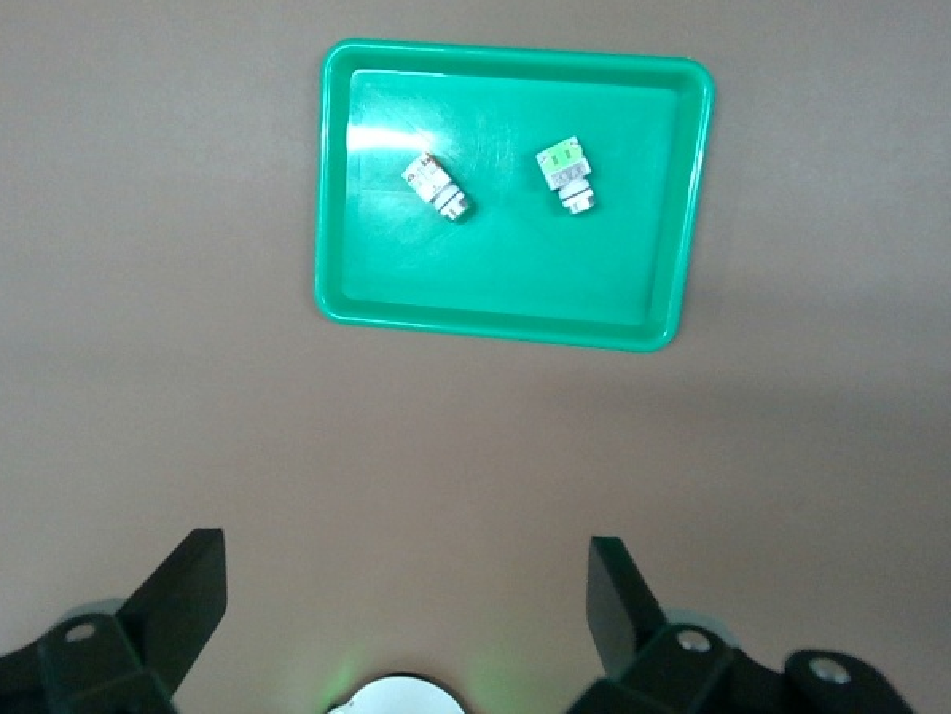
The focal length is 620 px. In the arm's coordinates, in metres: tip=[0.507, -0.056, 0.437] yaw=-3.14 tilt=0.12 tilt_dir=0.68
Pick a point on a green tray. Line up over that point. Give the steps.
Green tray: pixel (524, 268)
Spot straight below the gripper: (478, 330)
Gap right in the picture ≈ 0.043 m
Gap up in the picture ≈ 0.056 m
Picture right, in the arm's axes = (cos(yaw), sin(yaw)) = (cos(-3.14), sin(-3.14)) = (-1.000, -0.002)
Picture up, in the arm's axes = (-sin(yaw), cos(yaw)) = (0.002, -1.000)
Move = gap right × picture right + gap up × picture up = 0.043 × (-1.000, -0.002) + 0.056 × (0.002, -1.000) = (-0.043, -0.056) m
Target = tip + move = (0.507, -0.056) + (-0.043, -0.056) = (0.464, -0.112) m
Length of the move = √((-0.043)² + (-0.056)²) = 0.071 m
Lined up before the move (within 0.02 m)? 0.071 ≥ 0.02, so no
